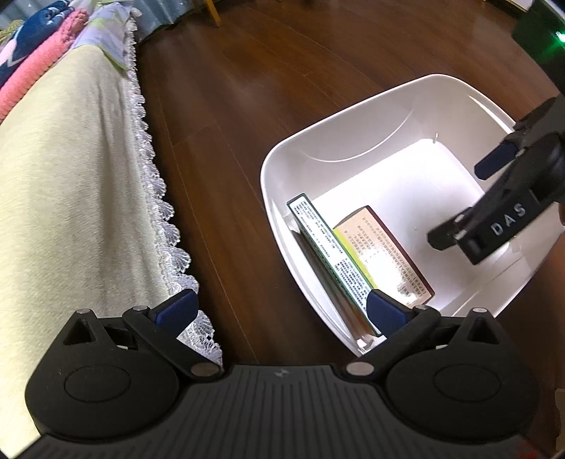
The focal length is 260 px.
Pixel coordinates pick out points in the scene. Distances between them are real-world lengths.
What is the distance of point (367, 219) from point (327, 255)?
2.09 inches

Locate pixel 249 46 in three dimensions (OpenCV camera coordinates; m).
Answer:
(-0.137, -0.693, 0.807)

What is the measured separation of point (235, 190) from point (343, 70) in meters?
0.476

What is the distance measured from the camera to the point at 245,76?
729mm

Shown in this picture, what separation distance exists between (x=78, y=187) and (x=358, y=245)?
28.7 cm

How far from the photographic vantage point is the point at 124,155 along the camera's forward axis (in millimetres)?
389

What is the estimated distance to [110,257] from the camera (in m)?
0.233

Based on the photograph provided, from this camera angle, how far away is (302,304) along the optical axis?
46.0 cm

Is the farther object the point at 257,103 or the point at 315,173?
the point at 257,103

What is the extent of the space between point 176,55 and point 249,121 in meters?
0.701

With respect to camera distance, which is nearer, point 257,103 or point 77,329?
point 77,329

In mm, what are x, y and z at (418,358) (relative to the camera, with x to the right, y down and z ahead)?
(37, 35, 61)

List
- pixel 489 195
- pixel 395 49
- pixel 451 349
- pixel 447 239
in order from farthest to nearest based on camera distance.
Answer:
pixel 395 49 → pixel 447 239 → pixel 489 195 → pixel 451 349

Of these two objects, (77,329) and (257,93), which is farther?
(257,93)

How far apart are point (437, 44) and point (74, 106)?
104.6 centimetres

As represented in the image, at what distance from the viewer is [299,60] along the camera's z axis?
0.709m

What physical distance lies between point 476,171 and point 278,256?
0.372 m

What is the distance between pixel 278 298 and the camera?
47.2 centimetres

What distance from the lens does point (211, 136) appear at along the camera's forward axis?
65.6cm

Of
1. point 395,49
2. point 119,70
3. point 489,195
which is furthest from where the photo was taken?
point 395,49

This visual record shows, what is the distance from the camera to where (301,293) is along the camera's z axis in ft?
1.534

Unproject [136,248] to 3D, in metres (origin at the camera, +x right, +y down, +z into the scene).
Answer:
(-0.192, 0.022, 0.302)

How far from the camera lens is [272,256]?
1.654ft
